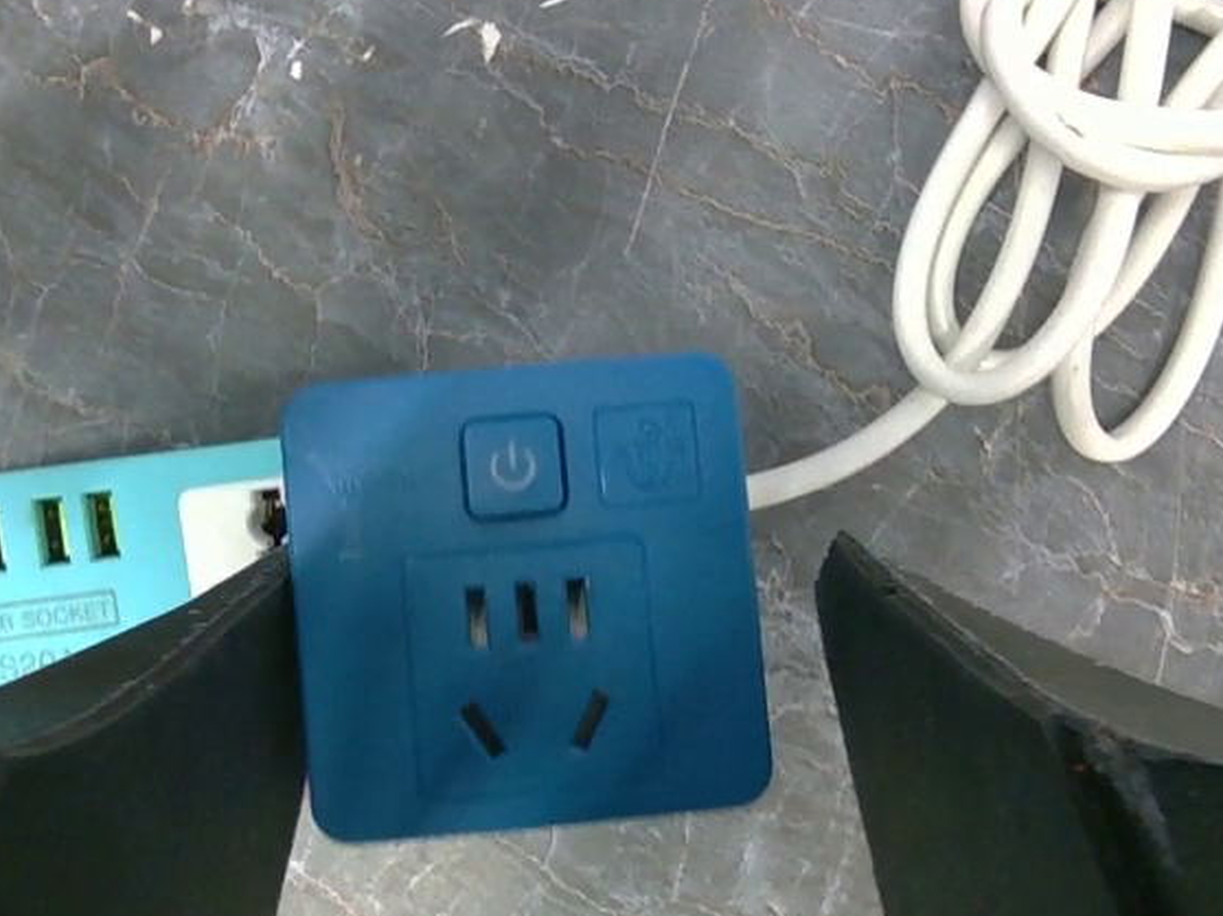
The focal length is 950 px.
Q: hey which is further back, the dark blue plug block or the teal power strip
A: The teal power strip.
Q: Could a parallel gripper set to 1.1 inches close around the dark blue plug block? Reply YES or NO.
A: NO.
